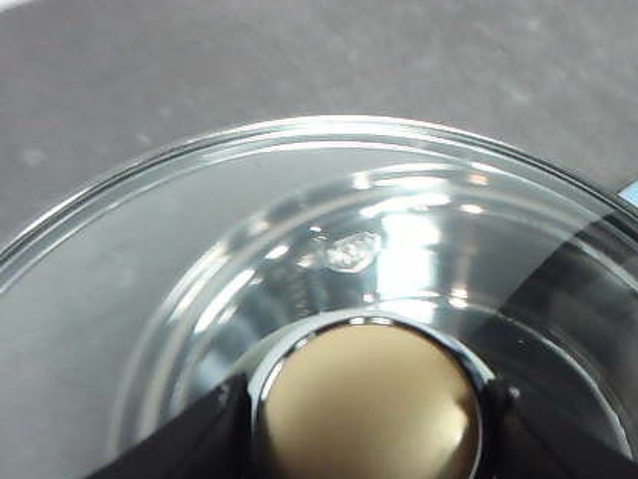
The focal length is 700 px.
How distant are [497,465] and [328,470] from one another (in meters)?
0.03

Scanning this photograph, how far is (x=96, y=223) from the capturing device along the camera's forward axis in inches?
7.68

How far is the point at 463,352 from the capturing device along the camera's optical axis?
0.12 meters

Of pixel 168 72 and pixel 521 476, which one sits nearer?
pixel 521 476

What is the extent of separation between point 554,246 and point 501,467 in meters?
0.10

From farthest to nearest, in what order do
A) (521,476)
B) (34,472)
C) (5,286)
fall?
1. (34,472)
2. (5,286)
3. (521,476)

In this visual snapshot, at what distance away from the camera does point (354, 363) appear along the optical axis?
11.3cm

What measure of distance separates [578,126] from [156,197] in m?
0.40

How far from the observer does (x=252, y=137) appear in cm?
20.3

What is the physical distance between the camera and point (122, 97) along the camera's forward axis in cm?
57.3

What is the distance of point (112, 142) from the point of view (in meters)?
0.54

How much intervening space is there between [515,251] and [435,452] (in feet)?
0.35

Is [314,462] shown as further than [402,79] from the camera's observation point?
No

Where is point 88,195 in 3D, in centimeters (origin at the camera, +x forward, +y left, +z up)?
(19.3, 6.1, 1.2)

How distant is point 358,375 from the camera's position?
4.40 inches

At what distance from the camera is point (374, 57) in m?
0.57

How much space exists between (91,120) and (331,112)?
0.613ft

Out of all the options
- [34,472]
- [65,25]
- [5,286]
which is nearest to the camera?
[5,286]

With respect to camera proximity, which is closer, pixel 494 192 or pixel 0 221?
pixel 494 192

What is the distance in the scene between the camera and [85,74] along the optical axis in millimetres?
595

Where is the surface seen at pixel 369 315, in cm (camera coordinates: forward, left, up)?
(11.8, -0.9, -1.3)

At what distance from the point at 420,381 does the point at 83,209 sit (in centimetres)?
11.8

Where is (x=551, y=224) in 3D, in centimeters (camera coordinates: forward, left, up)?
(19.5, -6.6, 0.4)
